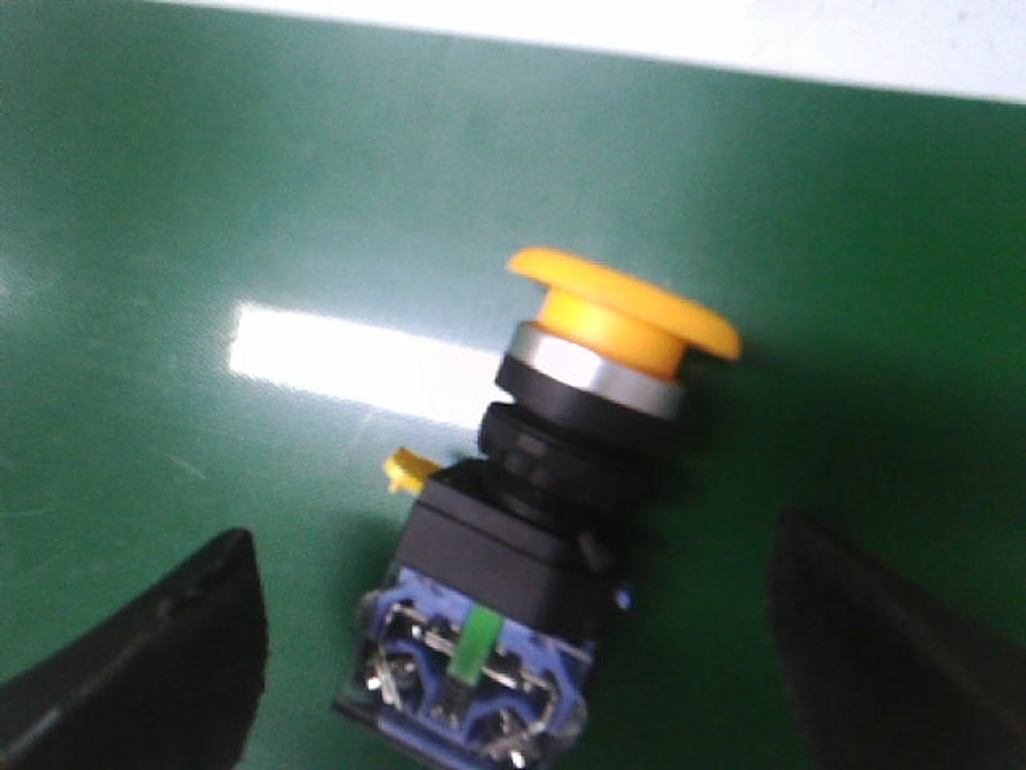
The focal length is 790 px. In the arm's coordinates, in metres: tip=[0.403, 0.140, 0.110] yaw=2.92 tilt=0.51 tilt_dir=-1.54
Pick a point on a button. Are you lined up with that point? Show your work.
Button: at (475, 642)
Going straight down, the gripper lands at: (528, 583)
Error right in the image ~ -0.008 m
Error up in the image ~ -0.009 m
Image right, in the arm's axes = (cos(yaw), sin(yaw)) = (cos(2.92), sin(2.92)) = (-0.976, 0.220)
Image up, in the arm's axes = (-sin(yaw), cos(yaw)) = (-0.220, -0.976)
Move = error right * image right + error up * image up = -0.008 * (-0.976, 0.220) + (-0.009) * (-0.220, -0.976) = (0.010, 0.007) m
Goal = tip + move = (0.403, 0.140) + (0.010, 0.007) = (0.413, 0.147) m
Length of the move = sqrt(0.010**2 + 0.007**2) = 0.012 m
Lined up (within 0.02 m)? 0.012 < 0.02, so yes
